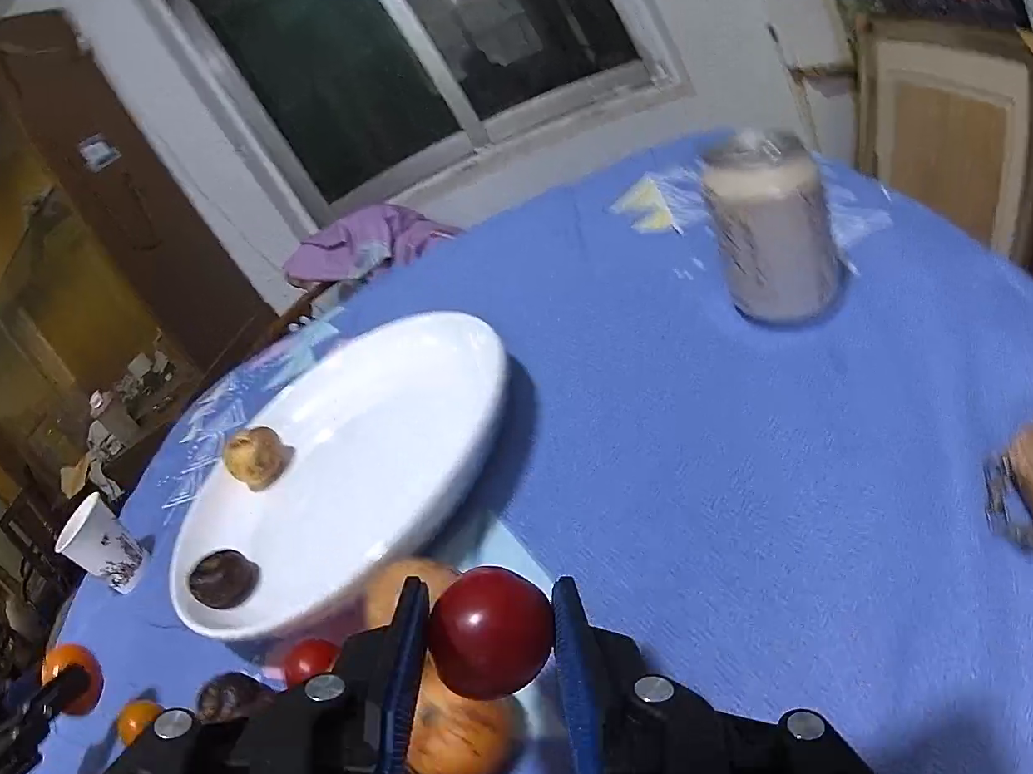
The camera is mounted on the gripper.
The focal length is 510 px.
### The red fruit at <490, 625> or the paper cup: which one is nearer the camera?
red fruit

### Jaw opening for the red fruit at <490, 625>? (Unit: mm) A rough figure will do. Leave out the unit.
27

